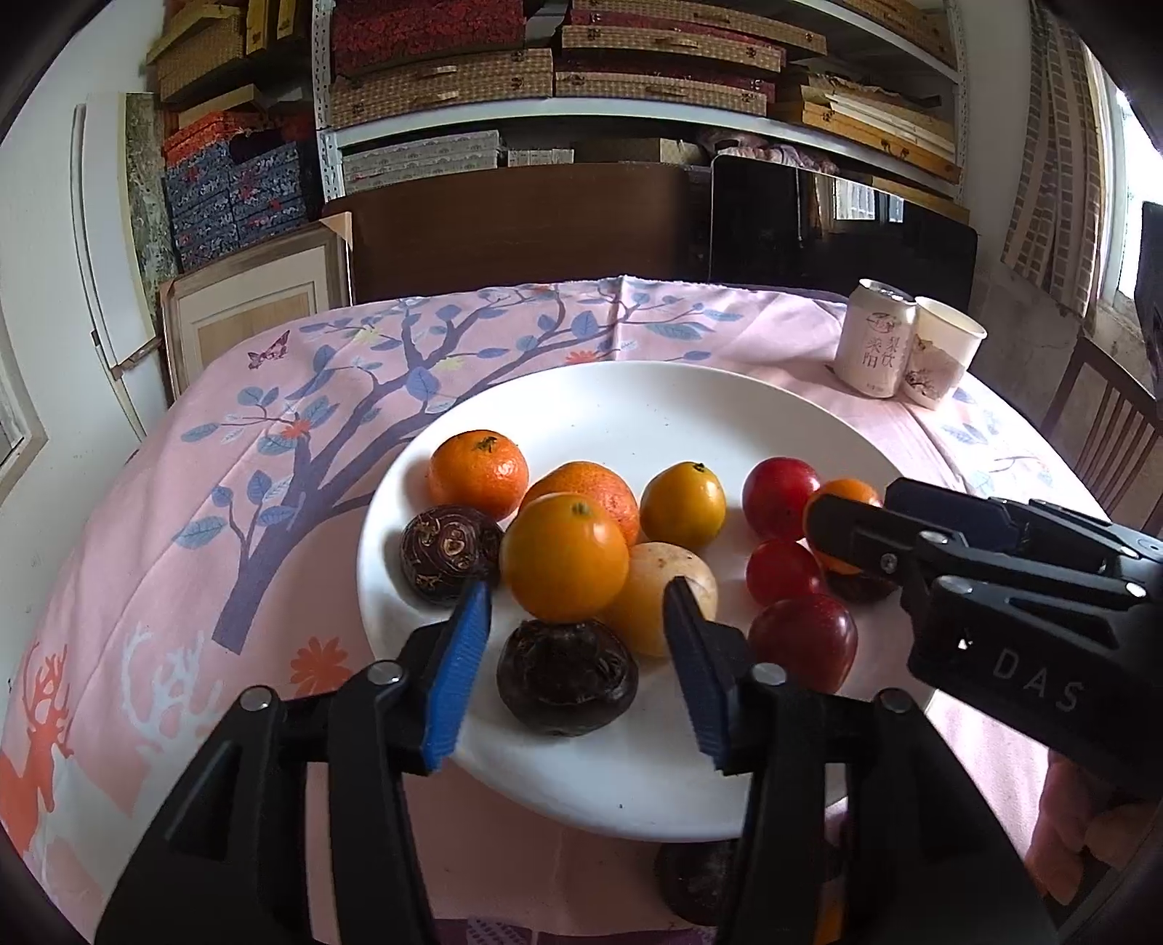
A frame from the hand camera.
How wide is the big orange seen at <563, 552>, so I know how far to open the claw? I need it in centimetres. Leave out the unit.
3.7
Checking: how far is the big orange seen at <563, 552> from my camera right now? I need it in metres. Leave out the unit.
0.123
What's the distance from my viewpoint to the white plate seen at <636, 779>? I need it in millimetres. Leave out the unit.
113
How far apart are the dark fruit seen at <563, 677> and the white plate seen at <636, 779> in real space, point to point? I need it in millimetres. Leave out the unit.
41
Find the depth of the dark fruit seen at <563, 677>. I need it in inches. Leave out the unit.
4.8
